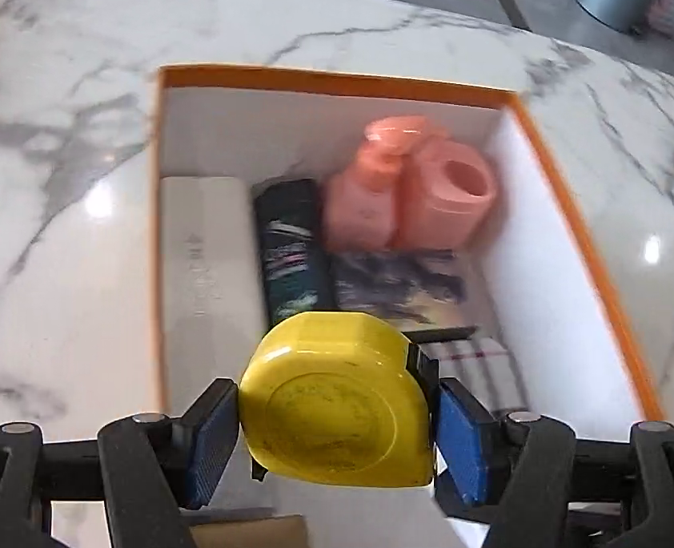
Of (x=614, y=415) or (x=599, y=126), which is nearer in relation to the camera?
(x=614, y=415)

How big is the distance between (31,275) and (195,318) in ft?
0.371

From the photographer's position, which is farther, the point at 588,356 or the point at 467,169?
the point at 467,169

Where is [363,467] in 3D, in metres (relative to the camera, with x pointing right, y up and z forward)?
(0.006, -0.047, 0.141)

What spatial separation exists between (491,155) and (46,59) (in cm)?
35.4

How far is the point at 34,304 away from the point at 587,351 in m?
0.303

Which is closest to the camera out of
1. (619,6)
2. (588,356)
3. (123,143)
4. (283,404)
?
(283,404)

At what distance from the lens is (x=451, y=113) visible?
344mm

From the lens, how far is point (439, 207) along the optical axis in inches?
13.50

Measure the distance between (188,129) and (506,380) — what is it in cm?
23.0

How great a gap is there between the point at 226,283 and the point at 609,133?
43.4 centimetres

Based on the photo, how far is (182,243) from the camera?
0.323 metres

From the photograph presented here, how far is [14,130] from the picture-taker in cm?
37.8

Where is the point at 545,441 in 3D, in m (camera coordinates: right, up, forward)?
(0.035, -0.028, 0.093)

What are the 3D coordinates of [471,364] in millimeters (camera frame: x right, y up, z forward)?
(77, -52, 335)

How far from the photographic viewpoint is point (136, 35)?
46.3cm

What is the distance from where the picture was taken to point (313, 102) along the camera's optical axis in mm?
320

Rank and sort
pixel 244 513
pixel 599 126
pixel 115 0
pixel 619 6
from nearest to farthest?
pixel 244 513 < pixel 115 0 < pixel 599 126 < pixel 619 6

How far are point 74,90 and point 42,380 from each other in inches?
9.25

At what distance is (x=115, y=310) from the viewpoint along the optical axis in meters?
0.327

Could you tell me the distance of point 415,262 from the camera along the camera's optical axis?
1.192 ft

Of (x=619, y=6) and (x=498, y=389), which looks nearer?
(x=498, y=389)

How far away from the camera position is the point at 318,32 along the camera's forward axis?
520mm
